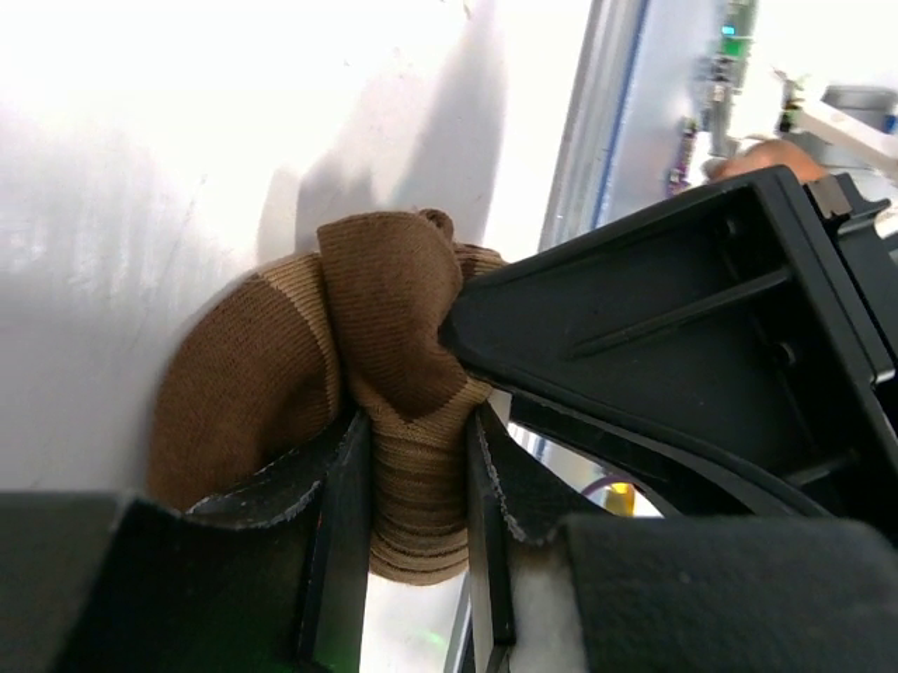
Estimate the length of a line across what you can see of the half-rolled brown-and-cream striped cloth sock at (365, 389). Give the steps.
True size ~ 6.4 cm
Opposite edges: (171, 363), (477, 404)
Apparent size = sqrt((477 - 171)**2 + (404 - 363)**2) = 309 px
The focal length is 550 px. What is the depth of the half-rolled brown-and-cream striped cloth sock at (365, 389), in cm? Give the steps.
Distance from the camera = focal length * true size / apparent size = 550 * 6.4 / 309 = 11.4 cm
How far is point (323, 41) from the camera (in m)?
0.11
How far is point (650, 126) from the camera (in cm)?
42.3
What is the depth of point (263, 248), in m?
0.11
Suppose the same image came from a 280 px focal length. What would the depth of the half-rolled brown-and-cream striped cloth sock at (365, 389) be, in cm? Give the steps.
Distance from the camera = focal length * true size / apparent size = 280 * 6.4 / 309 = 5.8 cm
